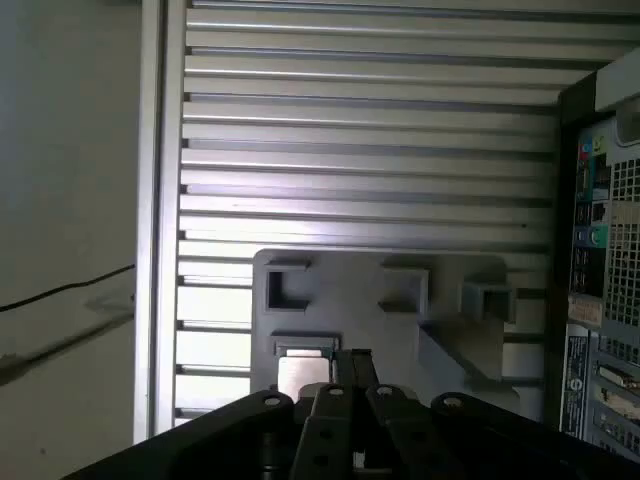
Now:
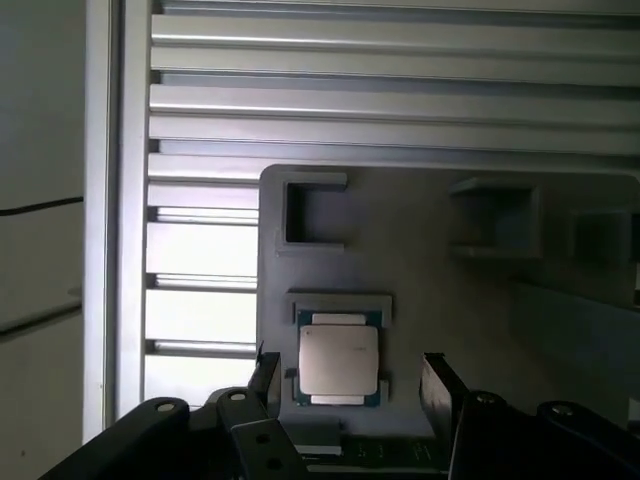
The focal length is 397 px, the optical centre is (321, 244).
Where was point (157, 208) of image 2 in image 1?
[184, 276]
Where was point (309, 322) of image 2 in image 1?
[285, 354]
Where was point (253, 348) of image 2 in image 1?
[249, 370]
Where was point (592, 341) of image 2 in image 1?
[442, 373]
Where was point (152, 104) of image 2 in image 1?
[181, 207]
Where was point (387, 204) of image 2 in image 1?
[337, 276]
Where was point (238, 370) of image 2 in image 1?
[239, 385]
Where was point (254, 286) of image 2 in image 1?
[249, 328]
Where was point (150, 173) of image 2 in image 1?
[179, 253]
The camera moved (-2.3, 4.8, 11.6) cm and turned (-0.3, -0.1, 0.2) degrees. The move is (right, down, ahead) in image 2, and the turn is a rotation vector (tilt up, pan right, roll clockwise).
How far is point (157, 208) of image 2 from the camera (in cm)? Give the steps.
In image 1: (184, 276)
Lens distortion: small
With the camera's turn undone = (184, 276) rotated by (0.3, 0.1, -0.2) degrees = (185, 274)
Shift in y = 274 - 208 = 66 px
Pixels from centre = 274 - 244 = 30 px
Depth = (focal length * move down - pixels from centre * move ahead) / shift = (397 * 4.8 - 30 * 11.6) / 66 = (1905.6 - 348) / 66 = 1557.6 / 66 = 23.6 cm
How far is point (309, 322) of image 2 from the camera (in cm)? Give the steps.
In image 1: (285, 354)
Lens distortion: small
With the camera's turn undone = (285, 354) rotated by (0.3, 0.1, -0.2) degrees = (286, 352)
Shift in y = 352 - 322 = 30 px
Pixels from centre = 352 - 244 = 108 px
Depth = (focal length * move down - pixels from centre * move ahead) / shift = (397 * 4.8 - 108 * 11.6) / 30 = (1905.6 - 1252.8) / 30 = 652.8 / 30 = 21.8 cm
